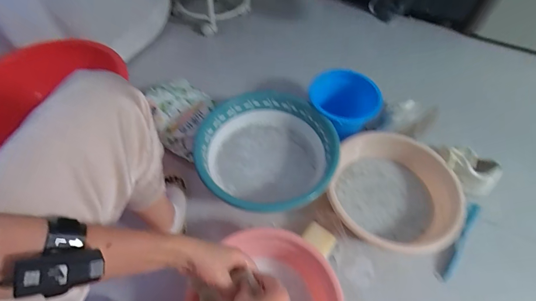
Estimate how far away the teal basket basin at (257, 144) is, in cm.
81.0
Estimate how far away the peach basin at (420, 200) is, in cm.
77.8
